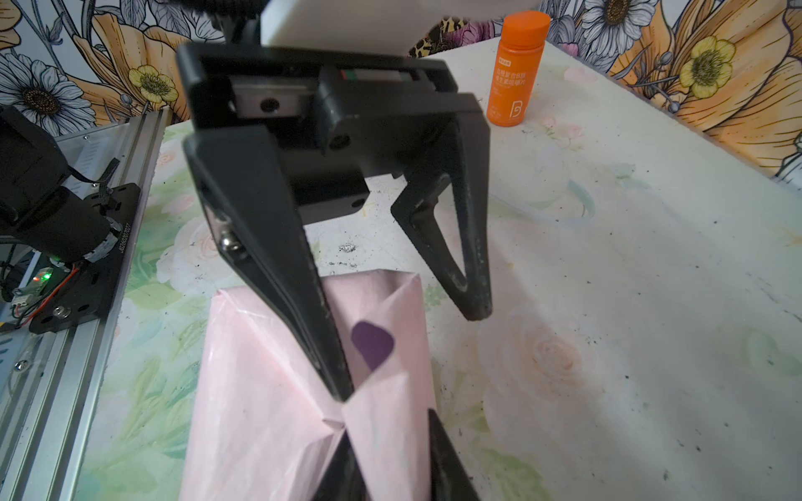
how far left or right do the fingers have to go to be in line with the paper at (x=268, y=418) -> Something like 4.3 centimetres to the left.
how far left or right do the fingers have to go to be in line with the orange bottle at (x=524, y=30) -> Something like 15.2 centimetres to the right.
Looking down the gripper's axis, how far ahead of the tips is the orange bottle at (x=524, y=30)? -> Looks like 32.8 centimetres.
